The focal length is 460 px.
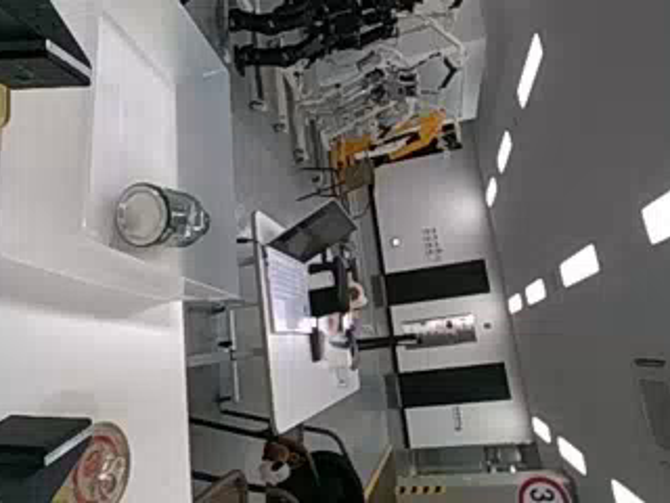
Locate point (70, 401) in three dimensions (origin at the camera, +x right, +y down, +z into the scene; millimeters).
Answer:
(-229, 130, 379)

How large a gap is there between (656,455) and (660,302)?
1.316 meters

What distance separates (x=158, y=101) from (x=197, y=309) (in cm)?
169.0

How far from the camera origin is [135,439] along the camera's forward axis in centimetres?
45.4

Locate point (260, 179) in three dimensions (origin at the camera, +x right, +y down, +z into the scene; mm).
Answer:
(-588, -569, 3549)

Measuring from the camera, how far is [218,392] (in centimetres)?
227.9

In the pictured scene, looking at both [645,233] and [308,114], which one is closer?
[645,233]

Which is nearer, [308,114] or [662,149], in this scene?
[662,149]

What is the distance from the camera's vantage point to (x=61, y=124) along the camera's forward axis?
12.19 inches

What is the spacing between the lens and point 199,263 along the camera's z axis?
572 millimetres

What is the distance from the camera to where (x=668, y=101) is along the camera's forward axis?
2.958 m

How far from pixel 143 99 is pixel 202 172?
4.63 inches

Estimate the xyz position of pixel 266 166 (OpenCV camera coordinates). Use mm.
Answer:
(-570, -707, 3756)

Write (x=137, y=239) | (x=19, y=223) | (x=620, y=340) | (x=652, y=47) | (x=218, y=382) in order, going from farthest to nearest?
(x=620, y=340)
(x=652, y=47)
(x=218, y=382)
(x=137, y=239)
(x=19, y=223)

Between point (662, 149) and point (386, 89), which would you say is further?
point (386, 89)

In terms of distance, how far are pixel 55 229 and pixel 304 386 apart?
1161 millimetres

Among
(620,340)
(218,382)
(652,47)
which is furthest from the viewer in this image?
(620,340)

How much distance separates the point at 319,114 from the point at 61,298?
4807 mm

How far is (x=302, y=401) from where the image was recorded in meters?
1.333

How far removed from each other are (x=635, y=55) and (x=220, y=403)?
11.641 feet

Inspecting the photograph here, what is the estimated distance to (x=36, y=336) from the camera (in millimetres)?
356

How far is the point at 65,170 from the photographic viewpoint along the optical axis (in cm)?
30.0

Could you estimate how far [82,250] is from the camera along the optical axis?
316 mm
